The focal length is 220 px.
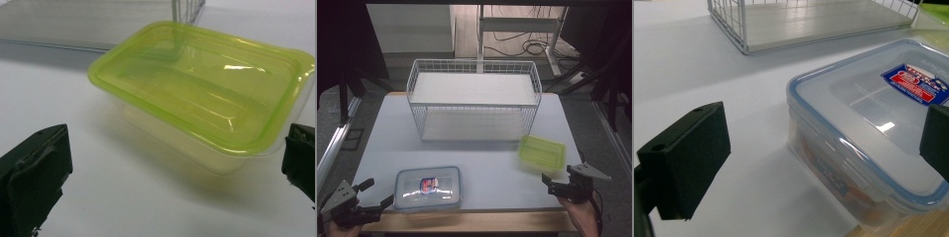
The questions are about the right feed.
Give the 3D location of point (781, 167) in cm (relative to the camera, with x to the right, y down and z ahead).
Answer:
(-0.8, 4.2, 18.9)

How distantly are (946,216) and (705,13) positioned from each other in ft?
1.50

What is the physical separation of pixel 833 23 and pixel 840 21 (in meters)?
0.02

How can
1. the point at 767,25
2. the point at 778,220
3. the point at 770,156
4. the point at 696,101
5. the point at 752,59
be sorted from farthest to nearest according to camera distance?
the point at 767,25 → the point at 752,59 → the point at 696,101 → the point at 770,156 → the point at 778,220

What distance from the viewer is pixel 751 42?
31.2cm

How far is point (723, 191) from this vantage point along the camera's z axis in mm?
170

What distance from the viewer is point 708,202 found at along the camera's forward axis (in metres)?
0.16

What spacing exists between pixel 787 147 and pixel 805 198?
5.2 cm

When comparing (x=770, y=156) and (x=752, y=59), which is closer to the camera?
(x=770, y=156)

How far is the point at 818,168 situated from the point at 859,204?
0.04m

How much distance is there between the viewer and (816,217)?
160mm

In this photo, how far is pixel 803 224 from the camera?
0.512 ft

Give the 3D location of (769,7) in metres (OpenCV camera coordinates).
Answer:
(-0.041, -0.210, 0.417)

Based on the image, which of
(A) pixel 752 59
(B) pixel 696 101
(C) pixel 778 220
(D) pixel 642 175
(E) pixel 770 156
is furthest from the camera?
(A) pixel 752 59

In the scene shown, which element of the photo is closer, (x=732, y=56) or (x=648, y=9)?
(x=732, y=56)

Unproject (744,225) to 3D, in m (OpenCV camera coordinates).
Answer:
(-0.032, 0.074, 0.153)

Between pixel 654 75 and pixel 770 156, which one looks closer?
pixel 770 156

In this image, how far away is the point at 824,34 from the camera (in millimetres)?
361

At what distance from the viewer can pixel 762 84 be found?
272mm

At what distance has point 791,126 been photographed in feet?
0.62

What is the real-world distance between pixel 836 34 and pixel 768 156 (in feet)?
0.89

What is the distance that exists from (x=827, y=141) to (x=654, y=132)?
159 millimetres

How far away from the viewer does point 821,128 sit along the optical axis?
0.15 metres
